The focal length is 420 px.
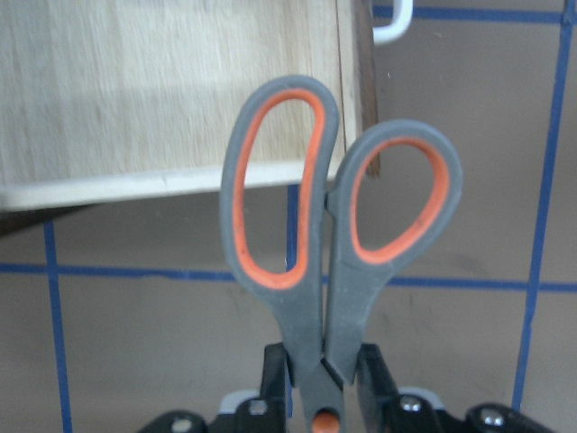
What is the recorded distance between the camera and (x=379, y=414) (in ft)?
0.390

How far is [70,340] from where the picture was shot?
1.419 ft

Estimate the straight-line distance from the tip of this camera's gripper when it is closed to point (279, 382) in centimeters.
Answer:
3.6

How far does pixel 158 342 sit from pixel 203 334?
0.048m

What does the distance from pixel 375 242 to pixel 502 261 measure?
0.125 metres

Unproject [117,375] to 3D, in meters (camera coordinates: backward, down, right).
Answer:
(-0.439, 0.166, -0.181)

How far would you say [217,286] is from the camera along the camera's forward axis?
1.371ft

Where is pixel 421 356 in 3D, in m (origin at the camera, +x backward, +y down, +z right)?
(-0.428, 0.142, 0.135)

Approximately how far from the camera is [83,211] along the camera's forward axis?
1.329 ft

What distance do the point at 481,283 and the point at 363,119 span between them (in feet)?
0.873

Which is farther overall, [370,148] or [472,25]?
[472,25]

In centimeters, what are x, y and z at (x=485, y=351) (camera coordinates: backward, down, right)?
(-42.5, 13.5, 19.9)

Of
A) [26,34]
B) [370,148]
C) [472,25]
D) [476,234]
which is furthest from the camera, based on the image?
[476,234]

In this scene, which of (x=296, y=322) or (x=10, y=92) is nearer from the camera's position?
(x=296, y=322)

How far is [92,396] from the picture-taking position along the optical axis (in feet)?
1.459

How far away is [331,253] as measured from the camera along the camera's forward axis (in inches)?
5.69

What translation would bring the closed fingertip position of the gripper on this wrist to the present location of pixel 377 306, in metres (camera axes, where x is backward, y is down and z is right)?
(-0.257, 0.030, 0.075)

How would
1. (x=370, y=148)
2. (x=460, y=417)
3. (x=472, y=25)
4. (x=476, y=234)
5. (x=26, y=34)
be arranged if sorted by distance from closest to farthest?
(x=370, y=148), (x=26, y=34), (x=472, y=25), (x=476, y=234), (x=460, y=417)

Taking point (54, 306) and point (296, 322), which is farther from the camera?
point (54, 306)

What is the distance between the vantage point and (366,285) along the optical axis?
14.1cm

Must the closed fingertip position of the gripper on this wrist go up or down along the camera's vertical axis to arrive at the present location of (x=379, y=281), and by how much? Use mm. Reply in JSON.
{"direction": "up", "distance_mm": 36}

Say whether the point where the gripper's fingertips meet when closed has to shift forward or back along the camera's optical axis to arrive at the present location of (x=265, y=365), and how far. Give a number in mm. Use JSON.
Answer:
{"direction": "back", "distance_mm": 20}

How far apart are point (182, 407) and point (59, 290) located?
176 millimetres

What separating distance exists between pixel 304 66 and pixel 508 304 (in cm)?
31.1

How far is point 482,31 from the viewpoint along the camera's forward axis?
1.201 ft

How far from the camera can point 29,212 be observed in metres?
0.248

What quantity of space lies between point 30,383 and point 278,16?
44.3 cm
